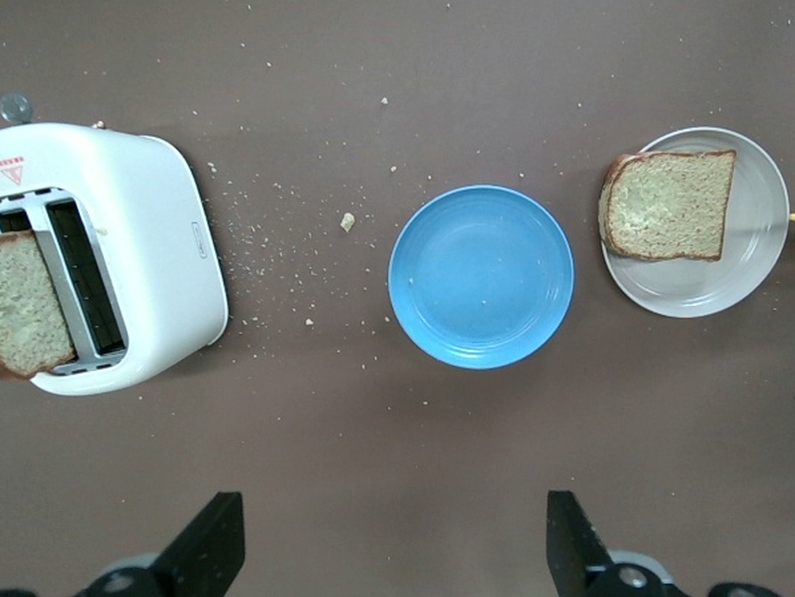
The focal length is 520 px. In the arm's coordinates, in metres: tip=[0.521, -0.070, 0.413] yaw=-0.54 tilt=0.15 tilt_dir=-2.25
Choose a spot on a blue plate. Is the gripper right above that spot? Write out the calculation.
Blue plate: pixel (480, 281)
Spot straight below the gripper: (428, 275)
Gap right in the image ≈ 0.058 m
Gap up in the image ≈ -0.009 m
Image right, in the arm's axes = (cos(yaw), sin(yaw)) = (cos(-0.54), sin(-0.54)) = (0.858, -0.514)
Image up, in the arm's axes = (-sin(yaw), cos(yaw)) = (0.514, 0.858)
Move = gap right * image right + gap up * image up = 0.058 * (0.858, -0.514) + (-0.009) * (0.514, 0.858) = (0.045, -0.038) m
Goal = tip + move = (0.521, -0.070) + (0.045, -0.038) = (0.566, -0.108) m
Distance to move = sqrt(0.045^2 + (-0.038)^2) = 0.059 m
Lined up (within 0.02 m)? 0.059 >= 0.02, so no
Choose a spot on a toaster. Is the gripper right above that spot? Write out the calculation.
Toaster: pixel (108, 201)
Spot straight below the gripper: (428, 275)
Gap right in the image ≈ -0.247 m
Gap up in the image ≈ 0.090 m
Image right, in the arm's axes = (cos(yaw), sin(yaw)) = (cos(-0.54), sin(-0.54)) = (0.858, -0.514)
Image up, in the arm's axes = (-sin(yaw), cos(yaw)) = (0.514, 0.858)
Move = gap right * image right + gap up * image up = -0.247 * (0.858, -0.514) + 0.090 * (0.514, 0.858) = (-0.166, 0.204) m
Goal = tip + move = (0.521, -0.070) + (-0.166, 0.204) = (0.355, 0.134) m
Distance to move = sqrt((-0.166)^2 + 0.204^2) = 0.263 m
Lined up (within 0.02 m)? 0.263 >= 0.02, so no
